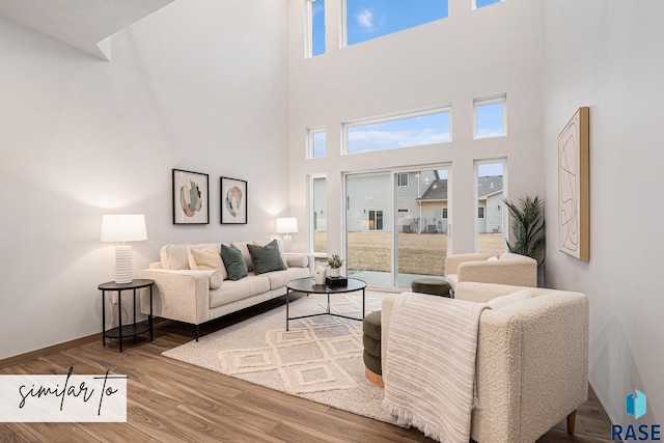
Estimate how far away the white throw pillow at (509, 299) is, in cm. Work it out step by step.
Endpoints: (487, 307), (531, 291)
Physical span: about 23.8 cm
Apparent span = sqrt((531 - 487)^2 + (307 - 291)^2) = 47 px
Focal length: about 330 px
Distance from the camera = focal length * physical span / apparent span = 330 * 23.8 / 47 = 167.1 cm
